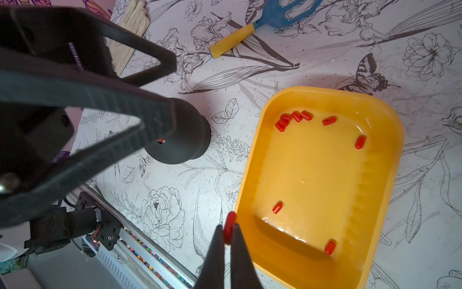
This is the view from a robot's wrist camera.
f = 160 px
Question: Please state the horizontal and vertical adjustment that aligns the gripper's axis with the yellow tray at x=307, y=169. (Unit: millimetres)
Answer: 133 millimetres to the right and 72 millimetres down

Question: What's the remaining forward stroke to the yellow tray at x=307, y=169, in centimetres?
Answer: 16.2 centimetres

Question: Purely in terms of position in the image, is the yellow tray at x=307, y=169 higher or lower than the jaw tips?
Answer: higher

